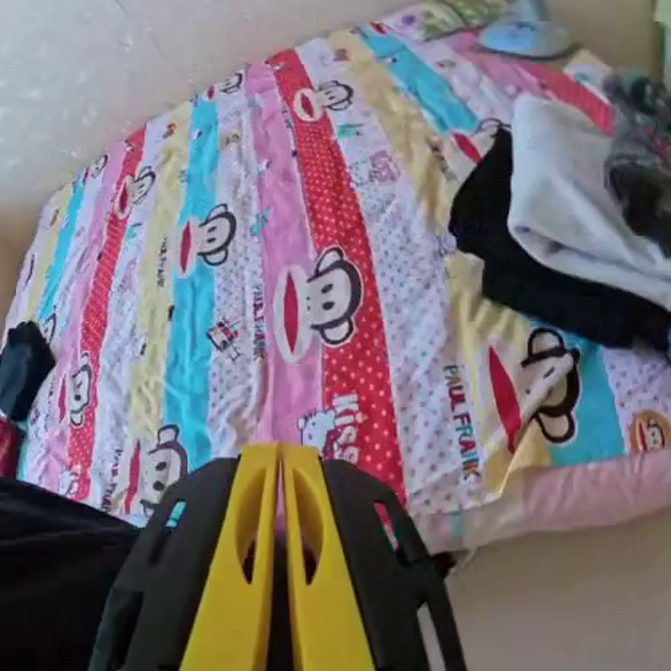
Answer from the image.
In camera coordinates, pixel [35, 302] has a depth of 114.6 cm.
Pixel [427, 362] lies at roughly 55.6 cm from the camera.
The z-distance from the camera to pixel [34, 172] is 141.8 cm.
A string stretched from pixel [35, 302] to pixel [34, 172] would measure 80.2 cm.
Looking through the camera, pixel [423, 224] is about 69.7 cm away.
